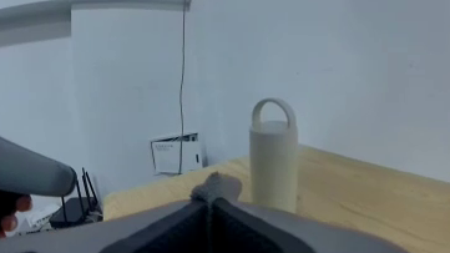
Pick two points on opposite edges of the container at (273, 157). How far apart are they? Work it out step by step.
Physical size ≈ 5.7 cm
Opposite edges: (249, 155), (298, 155)
Apparent size = 298 - 249 = 49 px
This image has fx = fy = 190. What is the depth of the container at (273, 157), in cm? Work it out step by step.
Depth = focal length × physical size / apparent size = 190 × 5.7 / 49 = 22.1 cm
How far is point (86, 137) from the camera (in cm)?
88.1
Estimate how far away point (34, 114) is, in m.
0.814
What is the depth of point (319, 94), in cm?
52.6
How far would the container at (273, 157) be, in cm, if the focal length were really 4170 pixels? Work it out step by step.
Depth = focal length × physical size / apparent size = 4170 × 5.7 / 49 = 485.1 cm
